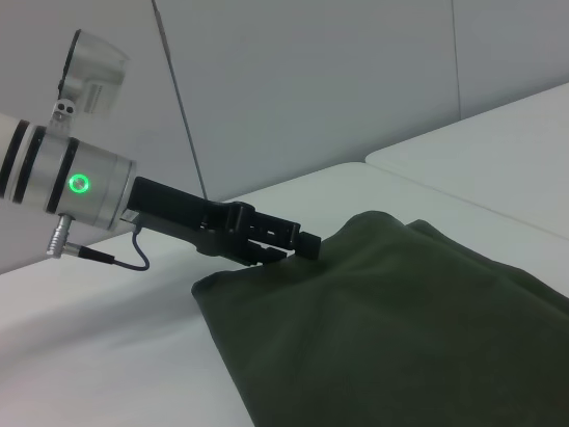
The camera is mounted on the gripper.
I need to know which is nearer the camera, the spot at (15, 98) or the spot at (106, 415).
the spot at (106, 415)

How far is the spot at (106, 415) away from the spot at (248, 207)?
19.5 cm

Say the depth of the spot at (565, 10).
91.7 cm

Which one is more distant from the lens: the spot at (448, 166) or the spot at (218, 423)?
the spot at (448, 166)

Depth of the spot at (378, 299) from the viewer?
48.4 cm

If I'm looking through this camera, how far away is the spot at (248, 207)?
52.7 cm

Distance between the spot at (378, 299) and the spot at (448, 166) please
30.2 cm

